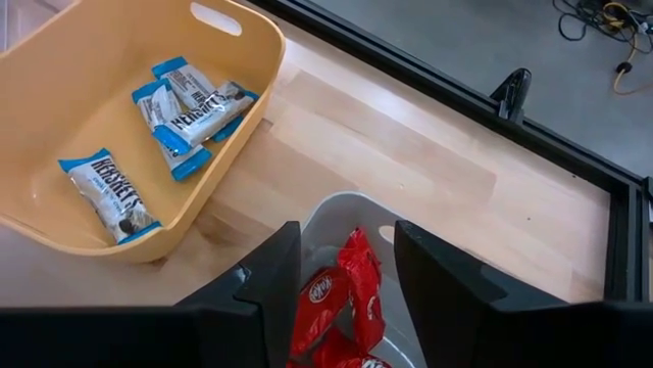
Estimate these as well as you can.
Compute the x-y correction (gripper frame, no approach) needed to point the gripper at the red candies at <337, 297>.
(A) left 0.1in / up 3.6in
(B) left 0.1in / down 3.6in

B

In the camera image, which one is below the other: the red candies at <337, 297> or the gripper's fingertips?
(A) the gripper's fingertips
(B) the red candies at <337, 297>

B

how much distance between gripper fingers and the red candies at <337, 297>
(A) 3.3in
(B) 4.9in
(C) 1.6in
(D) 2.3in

B

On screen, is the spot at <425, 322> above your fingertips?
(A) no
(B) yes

A

